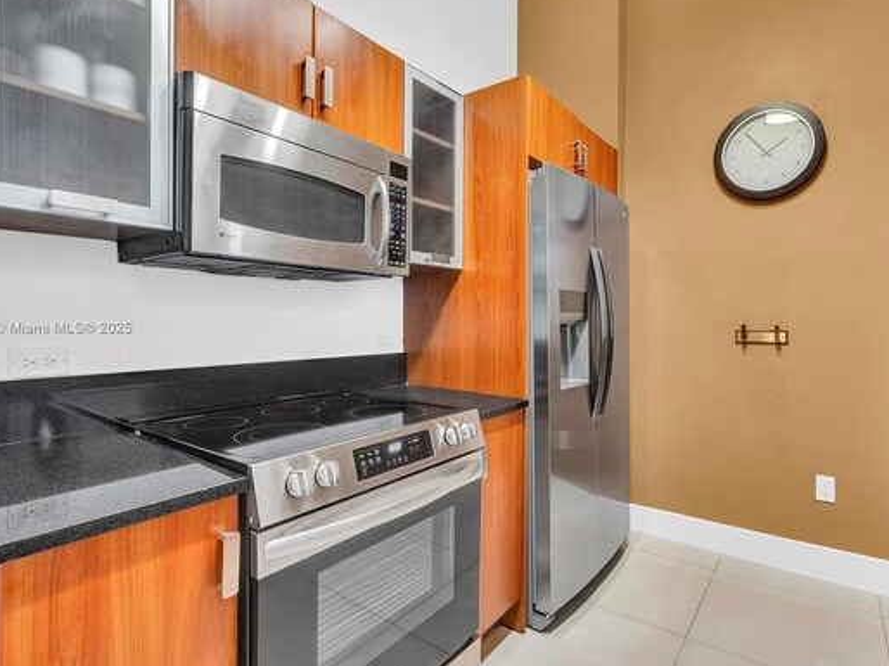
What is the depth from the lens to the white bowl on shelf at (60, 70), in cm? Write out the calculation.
Opposite edges: (33, 69), (87, 69)
Physical size across the line of sight ≈ 11.3 cm
Size in pixels = 87 - 33 = 54 px
Focal length ≈ 530 px
Depth = focal length × physical size / size in pixels = 530 × 11.3 / 54 = 110.9 cm
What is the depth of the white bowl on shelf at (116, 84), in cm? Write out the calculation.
Opposite edges: (113, 64), (113, 107)
Physical size across the line of sight ≈ 9.6 cm
Size in pixels = 107 - 64 = 43 px
Depth = focal length × physical size / size in pixels = 530 × 9.6 / 43 = 118.3 cm
